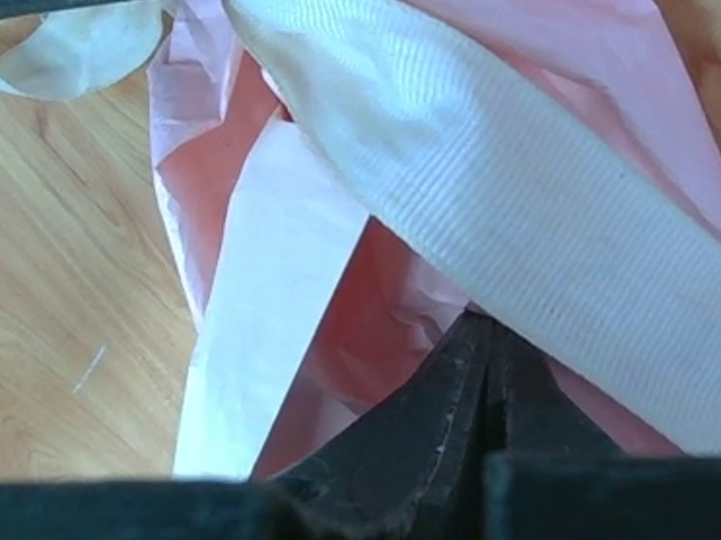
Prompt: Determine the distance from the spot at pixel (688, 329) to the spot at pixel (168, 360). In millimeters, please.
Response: 148 millimeters

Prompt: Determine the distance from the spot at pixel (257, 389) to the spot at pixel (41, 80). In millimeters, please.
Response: 110 millimeters

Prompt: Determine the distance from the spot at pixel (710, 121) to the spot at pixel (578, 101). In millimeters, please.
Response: 25 millimeters

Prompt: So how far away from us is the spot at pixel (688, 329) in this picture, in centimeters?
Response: 10.2 centimeters

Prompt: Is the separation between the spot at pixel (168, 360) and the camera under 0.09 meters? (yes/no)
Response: No

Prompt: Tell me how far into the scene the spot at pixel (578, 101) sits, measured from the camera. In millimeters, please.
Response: 115 millimeters

